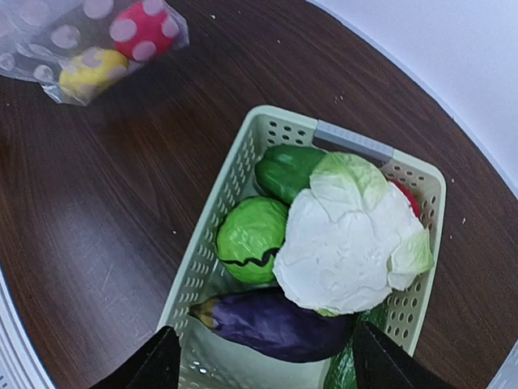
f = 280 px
For the next grasp on the cucumber at (345,368), shift left or shift right? -> Going by the photo, right.
For the next grasp on the cauliflower at (344,252), shift left or shift right? -> Going by the photo, right.
How far should the fingers shift up or down, in the wrist frame, to be in line with the cucumber at (345,368), in inches? -> 6 inches down.
Looking at this frame, how far are the fingertips from the eggplant at (271,325), in inches? -> I estimate 5 inches.
How far does the TCP still need to travel forward to reach the level of the cauliflower at (344,252), in inches? -> Roughly 3 inches ahead of the tips.
